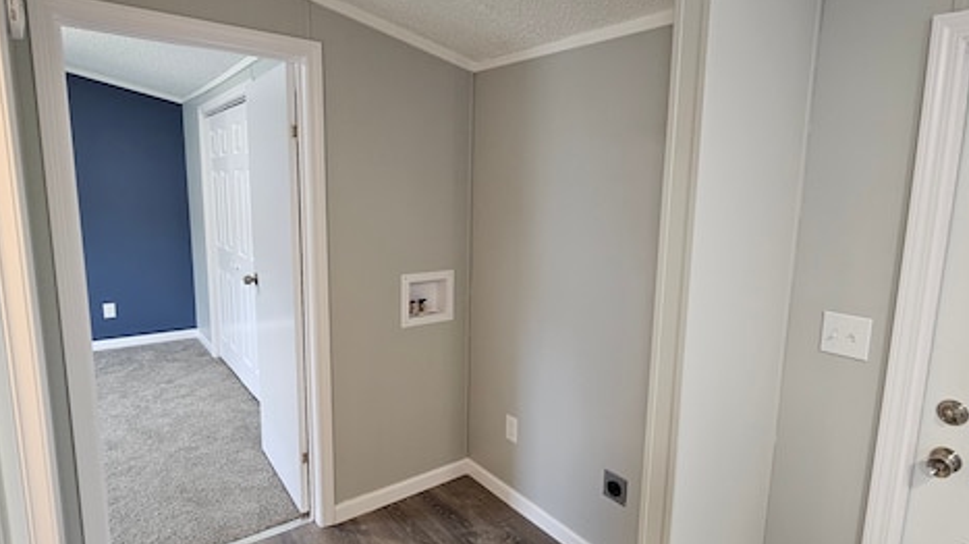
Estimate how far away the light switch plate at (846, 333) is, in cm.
148.8
